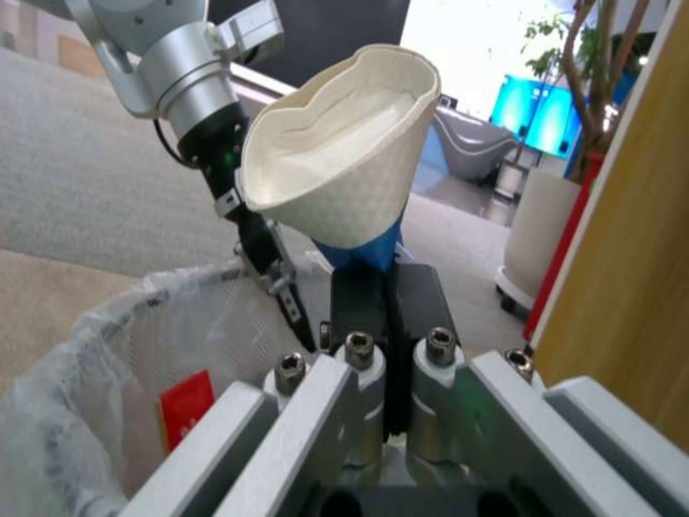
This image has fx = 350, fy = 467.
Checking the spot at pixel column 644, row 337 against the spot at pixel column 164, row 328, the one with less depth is the spot at pixel column 164, row 328.
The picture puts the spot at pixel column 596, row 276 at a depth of 40.7 cm.
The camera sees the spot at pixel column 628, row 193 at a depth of 38.3 cm.
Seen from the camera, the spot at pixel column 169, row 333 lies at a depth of 28.9 cm.
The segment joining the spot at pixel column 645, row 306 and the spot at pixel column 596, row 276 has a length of 9.5 cm.
